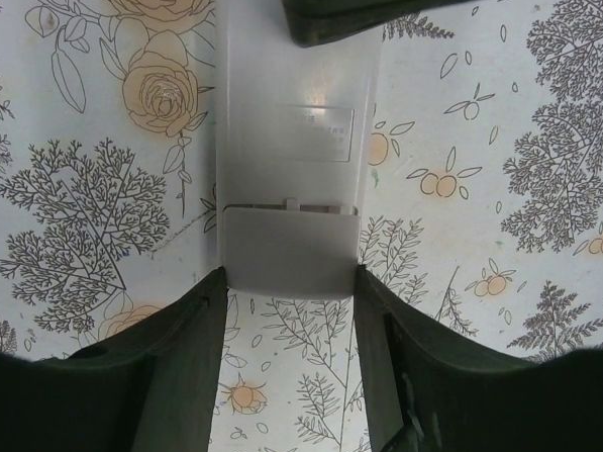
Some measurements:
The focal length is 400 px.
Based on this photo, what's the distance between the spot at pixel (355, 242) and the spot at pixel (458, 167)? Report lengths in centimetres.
~6.1 cm
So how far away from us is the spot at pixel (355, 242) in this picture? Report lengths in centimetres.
~14.2 cm
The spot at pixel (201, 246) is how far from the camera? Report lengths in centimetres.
~16.2 cm
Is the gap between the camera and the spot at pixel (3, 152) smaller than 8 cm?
no
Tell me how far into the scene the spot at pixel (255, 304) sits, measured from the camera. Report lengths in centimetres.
~17.6 cm
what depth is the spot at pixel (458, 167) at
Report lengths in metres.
~0.167 m
